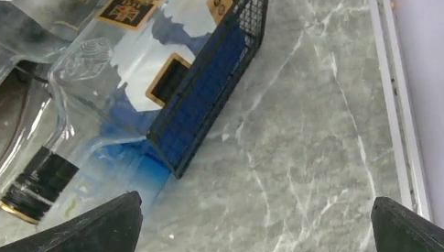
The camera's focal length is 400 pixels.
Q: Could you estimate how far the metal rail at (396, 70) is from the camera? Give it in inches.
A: 18.9 inches
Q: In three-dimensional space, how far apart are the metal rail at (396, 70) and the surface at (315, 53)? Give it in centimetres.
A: 10.5 centimetres
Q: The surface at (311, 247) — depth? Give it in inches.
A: 16.2 inches
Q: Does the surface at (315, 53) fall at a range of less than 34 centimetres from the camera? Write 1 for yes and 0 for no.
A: 0
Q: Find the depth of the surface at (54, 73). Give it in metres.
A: 0.295 metres
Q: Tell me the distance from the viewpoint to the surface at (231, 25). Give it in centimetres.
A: 35.7 centimetres
